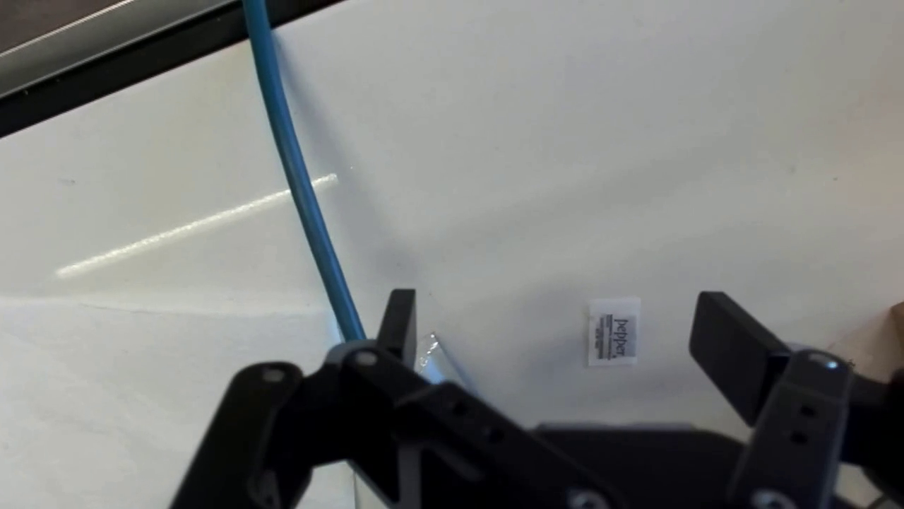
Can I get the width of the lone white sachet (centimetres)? 2.6 cm
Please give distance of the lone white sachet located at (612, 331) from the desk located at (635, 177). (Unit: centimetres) 7.9 cm
